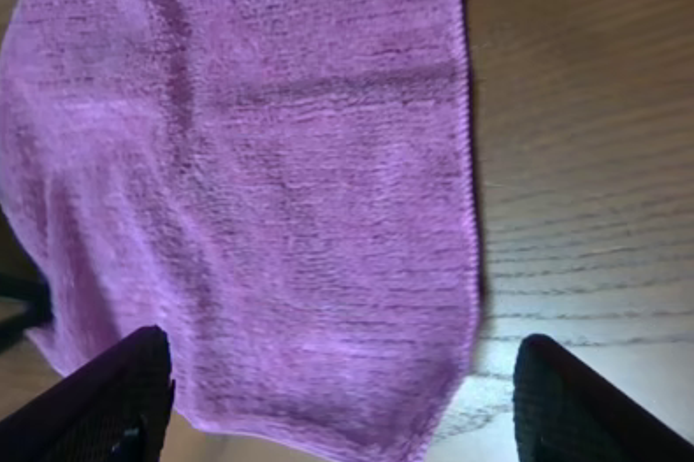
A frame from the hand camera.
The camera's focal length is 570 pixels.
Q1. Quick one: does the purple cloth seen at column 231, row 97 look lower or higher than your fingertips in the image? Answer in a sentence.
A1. The purple cloth seen at column 231, row 97 is higher in the image.

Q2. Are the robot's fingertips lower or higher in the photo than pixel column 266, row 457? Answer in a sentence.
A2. The robot's fingertips are higher in the photo.

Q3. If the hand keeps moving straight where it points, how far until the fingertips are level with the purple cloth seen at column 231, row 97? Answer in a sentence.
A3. The along-axis distance from the fingertips to the purple cloth seen at column 231, row 97 works out to 0.173 meters.

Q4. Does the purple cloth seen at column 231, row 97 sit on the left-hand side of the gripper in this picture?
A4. yes

